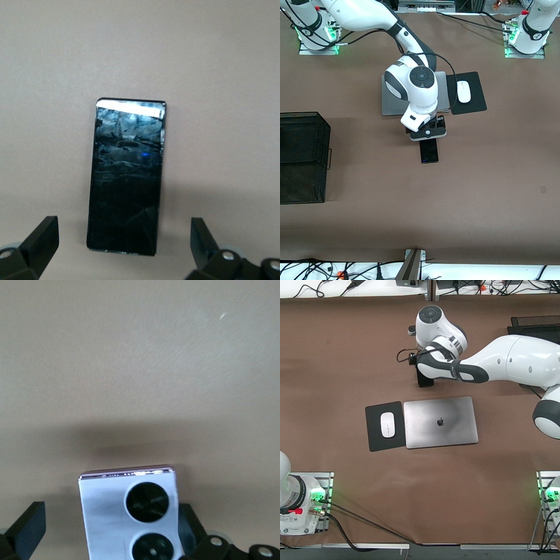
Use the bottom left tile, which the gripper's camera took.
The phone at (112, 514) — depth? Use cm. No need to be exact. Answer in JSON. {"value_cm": 16}
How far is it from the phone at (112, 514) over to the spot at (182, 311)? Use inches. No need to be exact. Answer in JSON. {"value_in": 6}
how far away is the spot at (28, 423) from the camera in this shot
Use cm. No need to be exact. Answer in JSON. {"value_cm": 18}
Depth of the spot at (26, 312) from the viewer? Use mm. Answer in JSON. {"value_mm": 166}
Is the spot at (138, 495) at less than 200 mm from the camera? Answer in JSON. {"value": true}
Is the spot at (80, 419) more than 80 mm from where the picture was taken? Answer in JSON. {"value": true}
